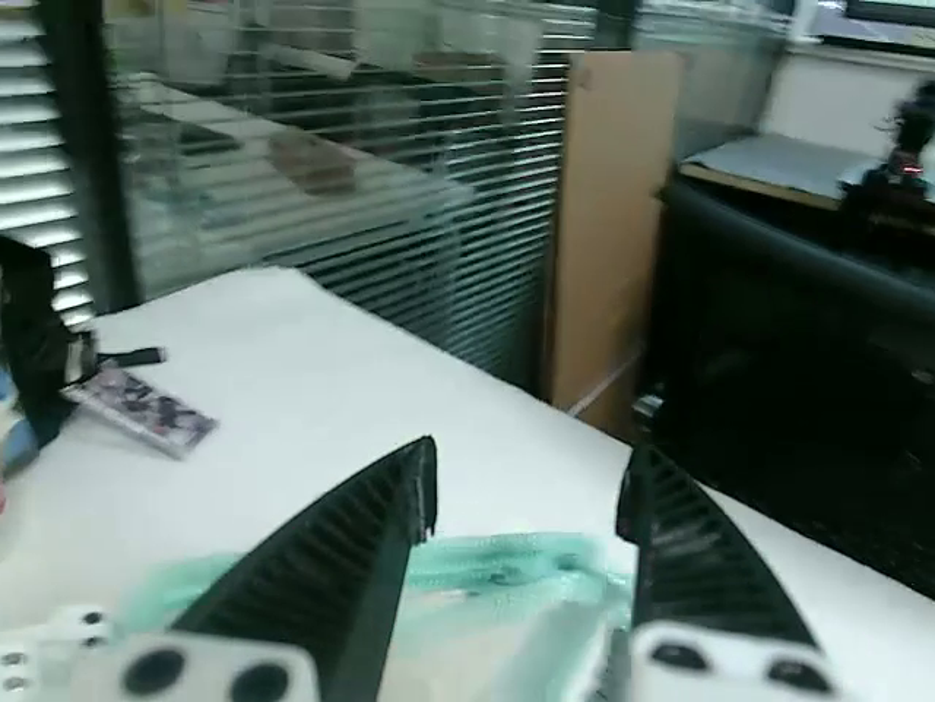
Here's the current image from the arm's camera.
how long the small printed card near (139, 398) in real life
No need to be exact.
Answer: Estimated 94 millimetres.
If I'm looking through this camera, how far away is the small printed card near (139, 398)? No need to be exact.
Answer: 501 millimetres from the camera.
